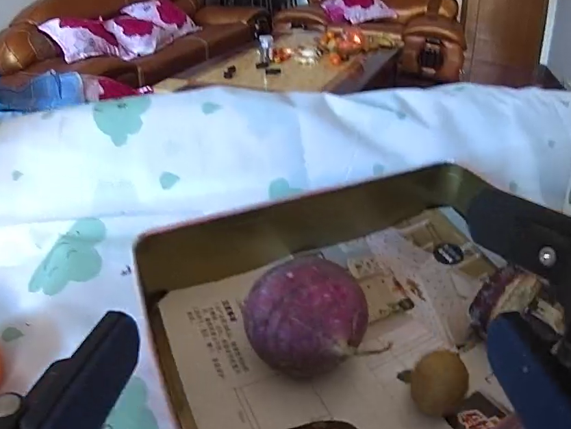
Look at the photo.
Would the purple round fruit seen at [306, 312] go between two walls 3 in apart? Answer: yes
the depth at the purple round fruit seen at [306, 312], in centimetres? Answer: about 15.4 cm
